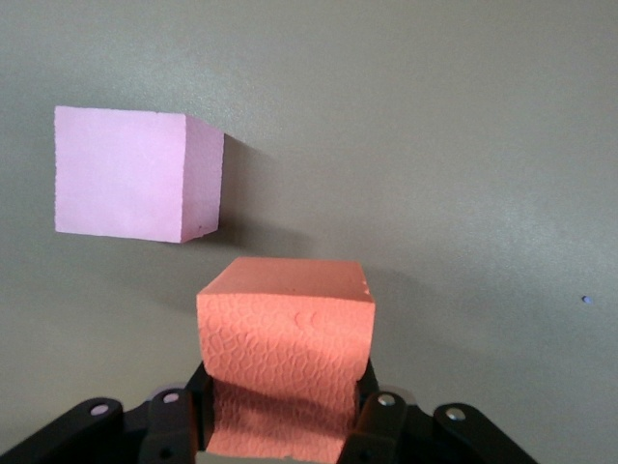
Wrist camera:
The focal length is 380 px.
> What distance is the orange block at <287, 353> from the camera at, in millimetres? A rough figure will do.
124
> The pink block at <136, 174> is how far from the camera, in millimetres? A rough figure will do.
172
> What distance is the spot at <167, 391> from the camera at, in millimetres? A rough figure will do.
117
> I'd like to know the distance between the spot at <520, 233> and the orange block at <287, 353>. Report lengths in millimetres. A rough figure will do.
174
